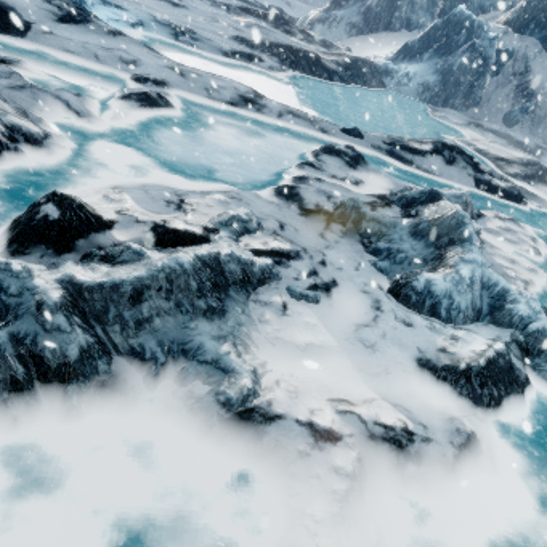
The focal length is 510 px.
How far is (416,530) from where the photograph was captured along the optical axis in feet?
13.9

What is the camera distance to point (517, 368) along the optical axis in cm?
649

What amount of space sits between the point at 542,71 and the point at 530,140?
9.77m

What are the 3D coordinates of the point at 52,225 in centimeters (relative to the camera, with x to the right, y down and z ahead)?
(-238, -49, 603)

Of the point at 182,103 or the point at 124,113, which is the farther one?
the point at 182,103

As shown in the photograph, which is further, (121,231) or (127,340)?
(121,231)

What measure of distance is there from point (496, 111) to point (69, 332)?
3706 centimetres

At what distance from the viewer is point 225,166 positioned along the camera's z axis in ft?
38.0

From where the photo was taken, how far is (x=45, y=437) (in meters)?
4.22

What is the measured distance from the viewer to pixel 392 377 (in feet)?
19.3

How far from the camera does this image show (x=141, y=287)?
5.37m

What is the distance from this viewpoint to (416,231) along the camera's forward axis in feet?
29.1

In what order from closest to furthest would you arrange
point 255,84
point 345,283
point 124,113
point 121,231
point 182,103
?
point 121,231 → point 345,283 → point 124,113 → point 182,103 → point 255,84

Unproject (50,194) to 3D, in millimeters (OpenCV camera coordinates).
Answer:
(-2431, -840, 6152)

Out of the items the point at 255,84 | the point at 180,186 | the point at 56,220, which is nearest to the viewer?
the point at 56,220

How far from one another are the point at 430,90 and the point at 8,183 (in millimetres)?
32169

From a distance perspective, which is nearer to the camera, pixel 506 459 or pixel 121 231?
pixel 506 459

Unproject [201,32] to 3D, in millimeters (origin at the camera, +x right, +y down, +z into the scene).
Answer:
(-3078, -10809, 24991)

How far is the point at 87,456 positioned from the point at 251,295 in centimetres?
278

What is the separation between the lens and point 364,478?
447 cm

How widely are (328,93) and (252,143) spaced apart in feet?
43.3

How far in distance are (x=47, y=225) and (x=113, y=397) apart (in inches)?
94.2

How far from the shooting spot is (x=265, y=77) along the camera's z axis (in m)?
22.2
